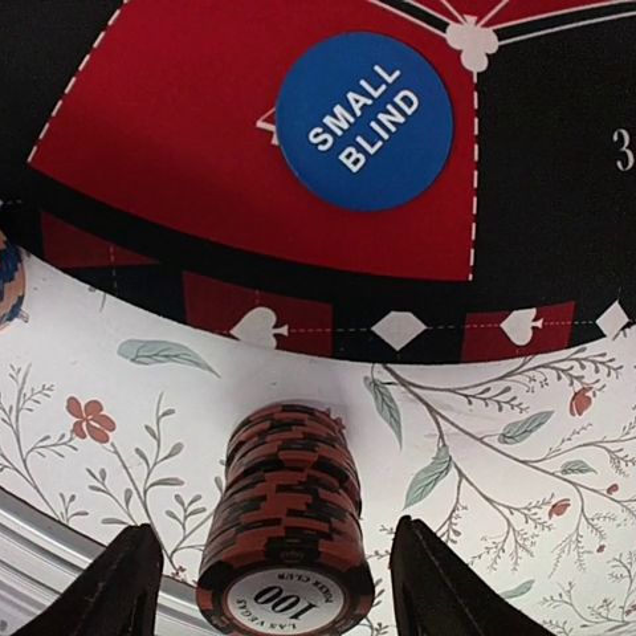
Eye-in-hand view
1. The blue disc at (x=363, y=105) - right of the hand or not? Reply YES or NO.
YES.
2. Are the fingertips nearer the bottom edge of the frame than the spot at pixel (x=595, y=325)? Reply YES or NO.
YES.
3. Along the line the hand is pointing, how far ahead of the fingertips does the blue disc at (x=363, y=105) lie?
5.8 centimeters.
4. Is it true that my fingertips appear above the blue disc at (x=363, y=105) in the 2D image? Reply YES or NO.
NO.
